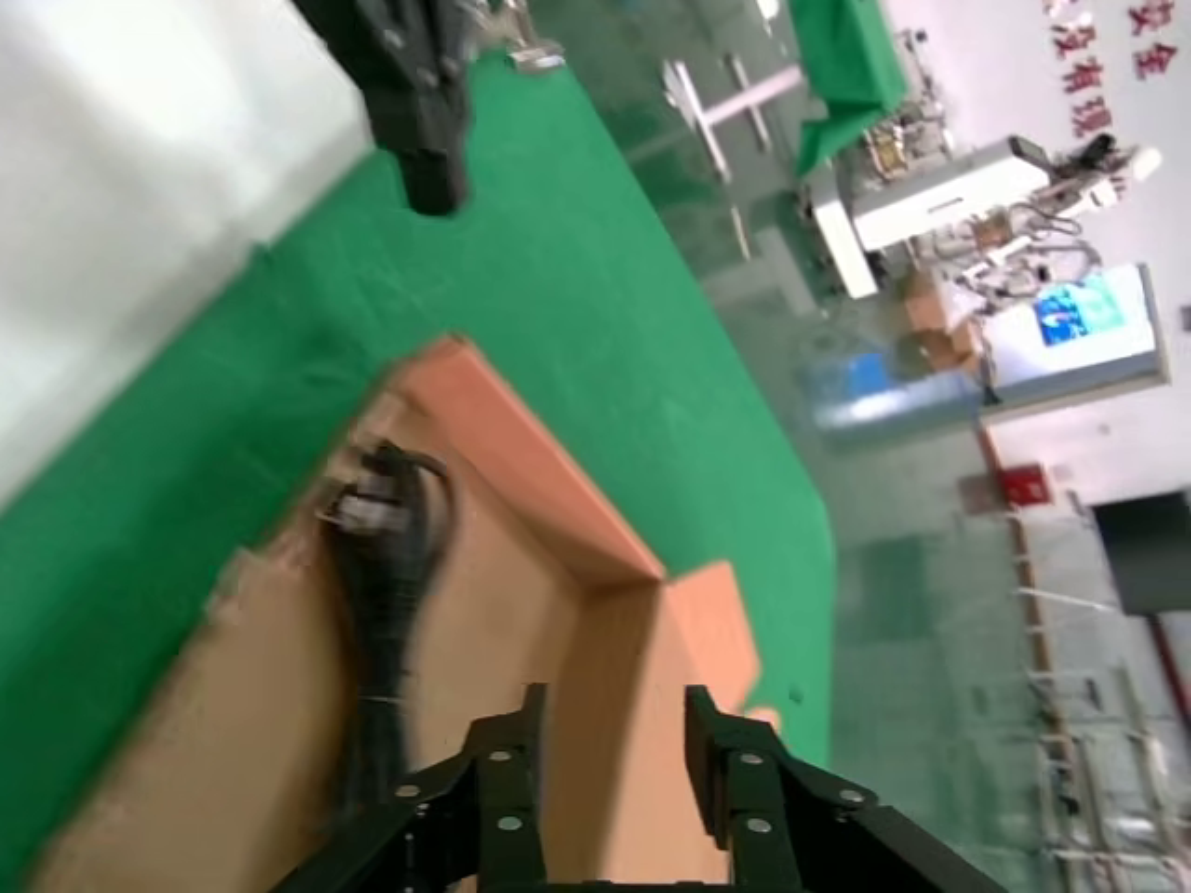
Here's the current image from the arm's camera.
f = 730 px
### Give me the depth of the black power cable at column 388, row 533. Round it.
Approx. 29 cm.

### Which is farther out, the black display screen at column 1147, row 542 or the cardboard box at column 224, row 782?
The black display screen.

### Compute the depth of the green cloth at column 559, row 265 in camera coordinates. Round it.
Approx. 49 cm.

